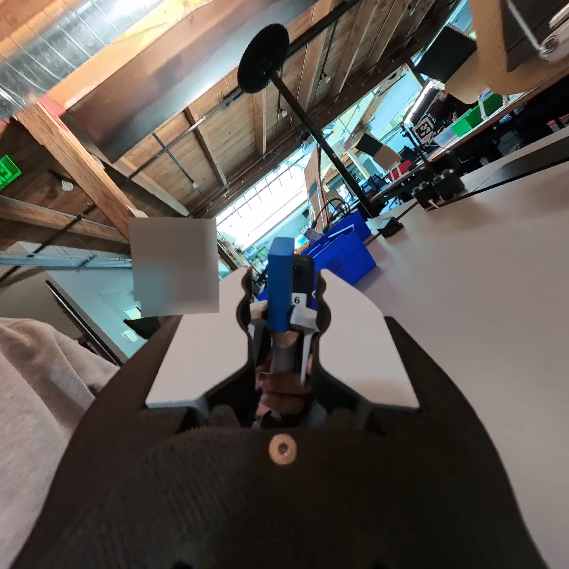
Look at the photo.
At what distance from the camera does the surface at (360, 344) appear, in centimeters? Use a full sentence.
Answer: The surface at (360, 344) has a depth from the camera of 8.1 centimetres.
What's the difference between how far the surface at (74, 344) is and how far the surface at (450, 308) is from the camera, in centimeters? Use a full sentence.
Answer: The range offset of the surface at (74, 344) beyond the surface at (450, 308) is 13.9 centimetres.
How much distance separates the camera from the surface at (18, 529), in centimeters? Use a full sentence.
Answer: The camera is separated from the surface at (18, 529) by 18.9 centimetres.
i need the depth for the surface at (529, 39)
(Unit: centimeters) Use a full sentence.
Answer: From where the picture was taken, the surface at (529, 39) is about 21.1 centimetres away.
what's the real distance the surface at (529, 39) to the surface at (34, 396)
(Unit: centimeters) Use a full sentence.
Answer: The Euclidean distance from the surface at (529, 39) to the surface at (34, 396) measures 61.0 centimetres.
